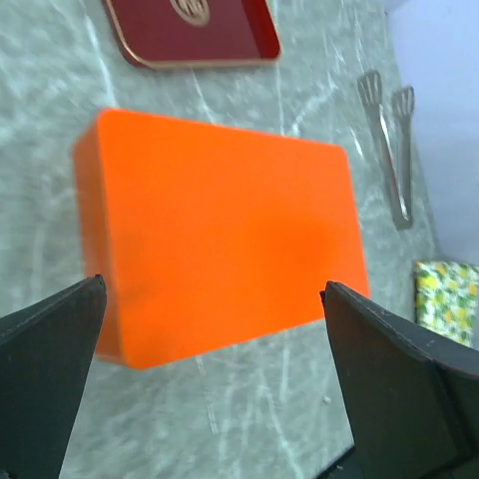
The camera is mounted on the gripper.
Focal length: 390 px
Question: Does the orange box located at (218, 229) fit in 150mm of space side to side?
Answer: No.

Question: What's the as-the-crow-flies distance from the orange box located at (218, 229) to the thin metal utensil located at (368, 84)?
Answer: 508mm.

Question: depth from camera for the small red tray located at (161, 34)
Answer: 417mm.

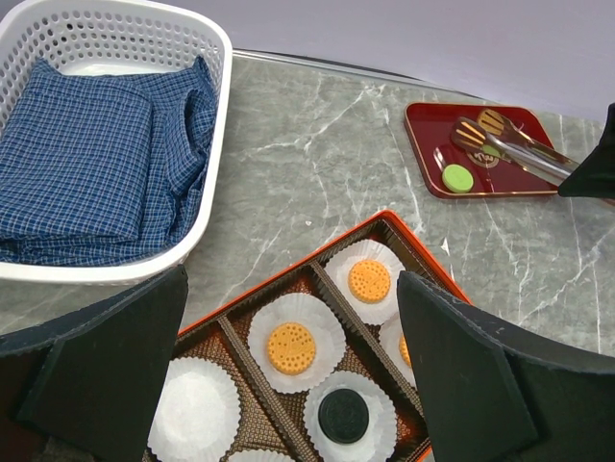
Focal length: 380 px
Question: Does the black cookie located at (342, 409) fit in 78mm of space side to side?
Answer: Yes.

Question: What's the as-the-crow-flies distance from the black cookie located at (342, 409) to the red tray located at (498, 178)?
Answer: 398mm.

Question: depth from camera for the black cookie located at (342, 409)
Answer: 345mm.

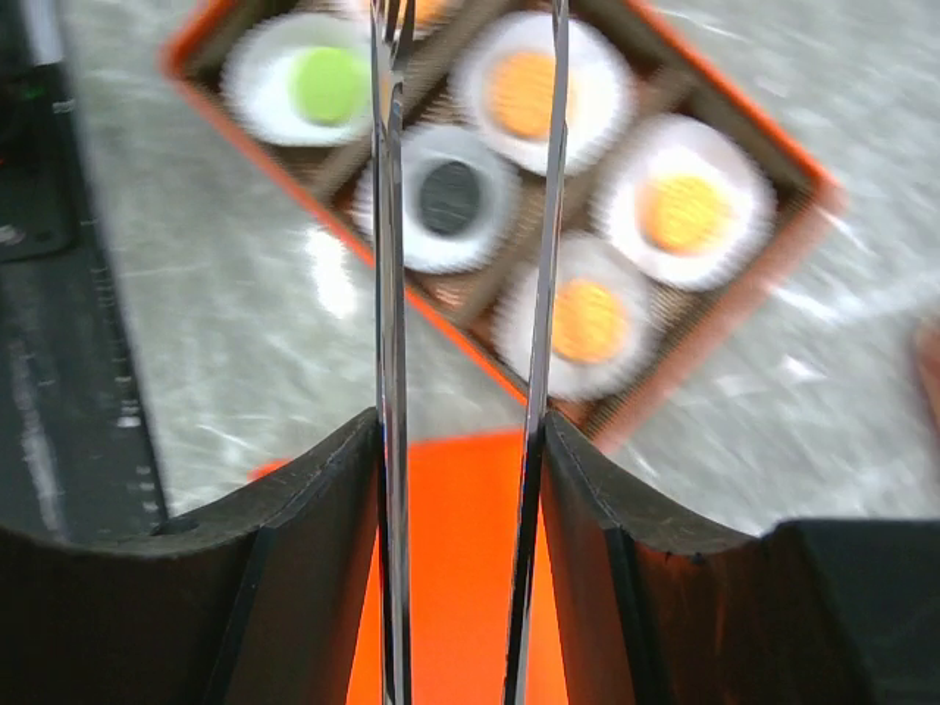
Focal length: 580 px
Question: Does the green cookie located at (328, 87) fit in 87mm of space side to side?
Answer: Yes.

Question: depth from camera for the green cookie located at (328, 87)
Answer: 344mm.

